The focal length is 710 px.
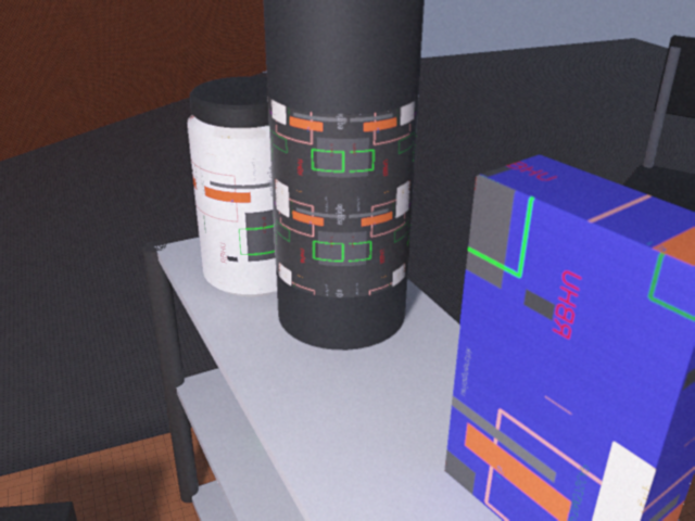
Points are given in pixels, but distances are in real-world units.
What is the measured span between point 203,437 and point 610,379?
1.299 feet

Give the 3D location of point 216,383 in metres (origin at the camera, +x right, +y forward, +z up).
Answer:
(-0.118, 0.635, -0.111)

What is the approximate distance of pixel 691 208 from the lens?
1.914m

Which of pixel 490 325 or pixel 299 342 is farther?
pixel 299 342

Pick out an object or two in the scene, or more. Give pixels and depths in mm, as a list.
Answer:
- jar (234,183): 456 mm

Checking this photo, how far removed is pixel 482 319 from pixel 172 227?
8.553 feet

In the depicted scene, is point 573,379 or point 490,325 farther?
point 490,325

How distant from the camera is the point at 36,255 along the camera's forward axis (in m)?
2.587

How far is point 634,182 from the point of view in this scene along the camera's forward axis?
2065 millimetres

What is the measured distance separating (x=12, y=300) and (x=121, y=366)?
1.863ft

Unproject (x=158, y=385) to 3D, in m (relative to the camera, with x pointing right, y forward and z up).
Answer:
(-0.525, 1.958, -0.348)

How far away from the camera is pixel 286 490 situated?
0.529 meters

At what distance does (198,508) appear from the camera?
0.685 m

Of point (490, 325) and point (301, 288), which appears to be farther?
point (301, 288)

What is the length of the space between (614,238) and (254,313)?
29.6cm

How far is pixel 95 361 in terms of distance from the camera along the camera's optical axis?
2.048 metres

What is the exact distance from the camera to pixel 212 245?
488 millimetres

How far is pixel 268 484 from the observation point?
533 millimetres
